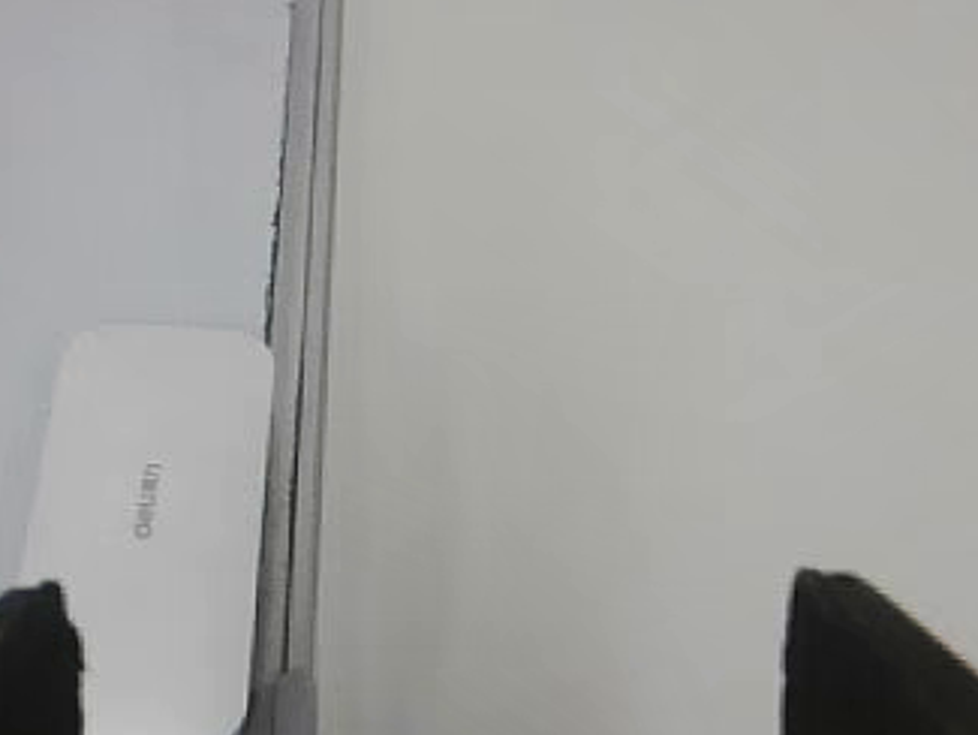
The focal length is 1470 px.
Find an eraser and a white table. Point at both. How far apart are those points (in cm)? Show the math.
Eraser: at (160, 546), depth: about 39.0 cm
White table: at (678, 308), depth: about 49.6 cm
Offset across the image: about 16.8 cm
Depth offset = 49.6 - 39.0 = 10.6 cm
Distance = sqrt(offset across the image^2 + depth offset^2) = sqrt(16.8^2 + 10.6^2) = 19.9 cm
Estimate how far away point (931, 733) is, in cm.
9.3
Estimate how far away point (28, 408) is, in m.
0.443
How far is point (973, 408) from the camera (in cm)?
48.3
